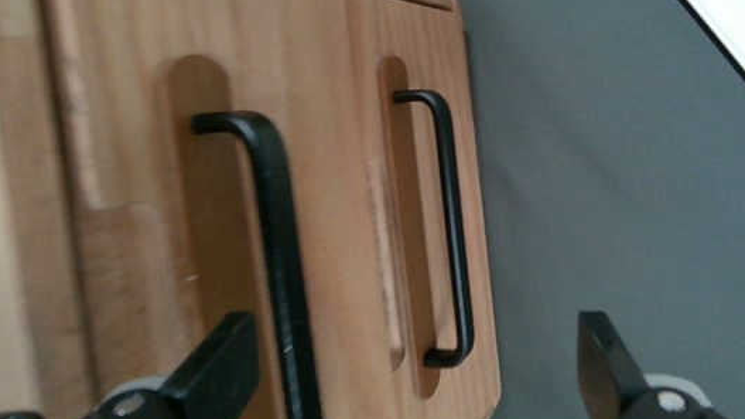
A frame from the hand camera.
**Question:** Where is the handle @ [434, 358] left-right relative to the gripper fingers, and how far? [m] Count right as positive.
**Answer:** 0.002

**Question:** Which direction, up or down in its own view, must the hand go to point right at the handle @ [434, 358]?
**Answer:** down

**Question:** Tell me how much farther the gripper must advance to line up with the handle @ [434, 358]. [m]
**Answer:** 0.167

